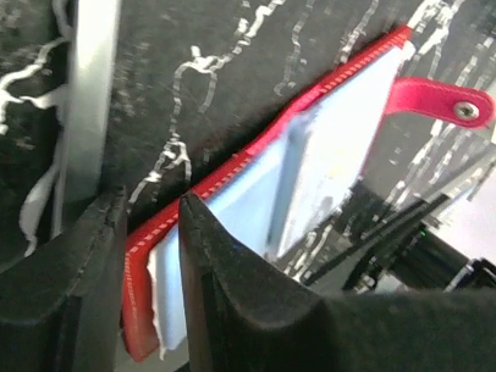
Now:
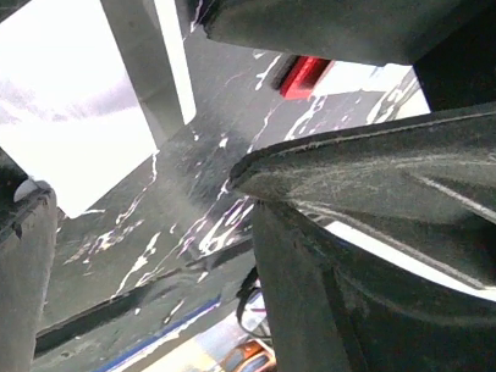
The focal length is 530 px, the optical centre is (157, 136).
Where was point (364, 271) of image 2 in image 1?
on the gripper
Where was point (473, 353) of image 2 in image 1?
on the gripper
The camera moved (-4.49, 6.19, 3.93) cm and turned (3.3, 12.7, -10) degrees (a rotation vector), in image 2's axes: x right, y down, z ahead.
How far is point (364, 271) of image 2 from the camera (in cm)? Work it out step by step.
Match in image 1: it moves with the camera, so can't triangulate
Depth ≈ 8.7 cm
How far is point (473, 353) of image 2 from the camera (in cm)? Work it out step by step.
Match in image 1: it moves with the camera, so can't triangulate
Depth ≈ 4.7 cm
